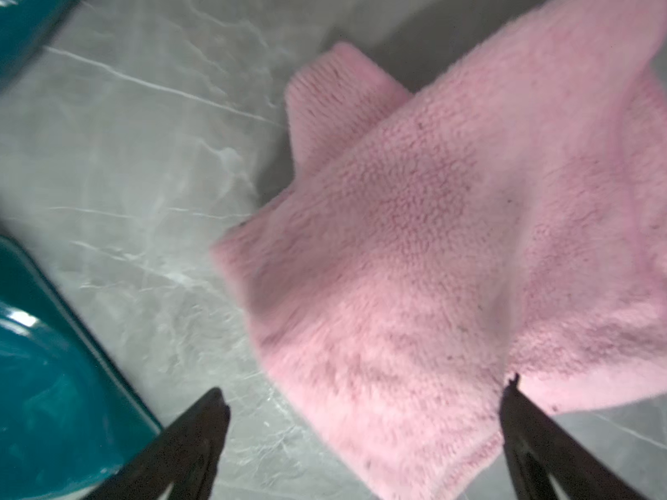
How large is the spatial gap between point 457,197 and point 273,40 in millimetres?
95

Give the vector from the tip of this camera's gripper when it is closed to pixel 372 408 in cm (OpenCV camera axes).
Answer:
(1.1, 1.4, 2.4)

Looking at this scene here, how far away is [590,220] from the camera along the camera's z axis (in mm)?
104

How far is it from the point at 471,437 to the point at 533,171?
10.6 cm

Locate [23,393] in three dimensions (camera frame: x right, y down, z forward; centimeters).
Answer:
(-20.4, 8.8, 19.9)

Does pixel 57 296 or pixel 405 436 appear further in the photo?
pixel 57 296

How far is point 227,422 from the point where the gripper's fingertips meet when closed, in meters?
0.049

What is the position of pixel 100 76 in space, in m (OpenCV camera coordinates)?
(-0.111, -0.077, 0.139)

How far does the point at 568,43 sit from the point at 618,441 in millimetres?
170

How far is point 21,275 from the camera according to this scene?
18.5cm

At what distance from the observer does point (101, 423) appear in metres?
0.199

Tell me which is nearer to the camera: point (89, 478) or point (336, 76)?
point (336, 76)

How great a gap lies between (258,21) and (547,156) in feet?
0.405

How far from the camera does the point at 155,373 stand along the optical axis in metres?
0.195

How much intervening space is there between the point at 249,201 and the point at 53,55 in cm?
11.5

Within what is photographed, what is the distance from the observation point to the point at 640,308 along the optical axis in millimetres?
106

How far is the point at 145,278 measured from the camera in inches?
6.74

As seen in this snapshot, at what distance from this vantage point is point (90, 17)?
13.2 centimetres

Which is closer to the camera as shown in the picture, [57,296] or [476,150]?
[476,150]

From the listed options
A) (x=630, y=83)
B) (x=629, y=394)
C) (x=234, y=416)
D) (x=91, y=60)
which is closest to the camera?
(x=630, y=83)

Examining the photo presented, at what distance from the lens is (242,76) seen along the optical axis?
0.402 feet

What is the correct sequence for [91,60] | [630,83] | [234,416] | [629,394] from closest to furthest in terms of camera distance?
[630,83], [629,394], [91,60], [234,416]

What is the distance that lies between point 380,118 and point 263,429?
0.611ft

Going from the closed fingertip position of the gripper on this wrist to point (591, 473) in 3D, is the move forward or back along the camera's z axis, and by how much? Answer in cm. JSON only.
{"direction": "back", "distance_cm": 4.0}

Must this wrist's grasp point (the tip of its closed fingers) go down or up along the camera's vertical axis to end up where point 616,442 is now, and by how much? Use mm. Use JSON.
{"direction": "down", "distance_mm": 40}

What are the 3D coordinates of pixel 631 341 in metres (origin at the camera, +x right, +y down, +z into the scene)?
(0.123, 0.035, 0.109)

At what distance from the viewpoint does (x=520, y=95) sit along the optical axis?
0.092 meters
